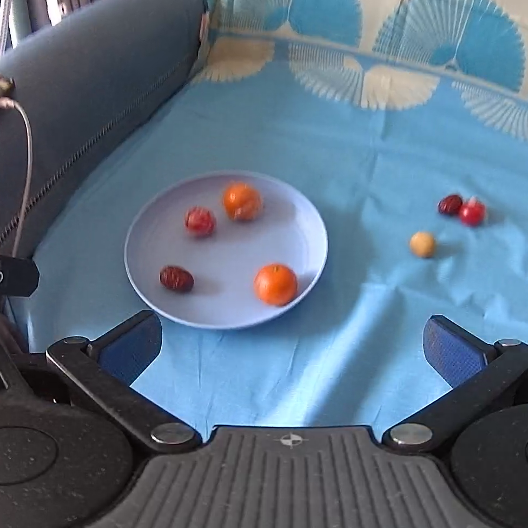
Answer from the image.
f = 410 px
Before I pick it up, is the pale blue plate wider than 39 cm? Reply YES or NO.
NO.
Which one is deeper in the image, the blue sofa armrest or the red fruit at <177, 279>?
The blue sofa armrest.
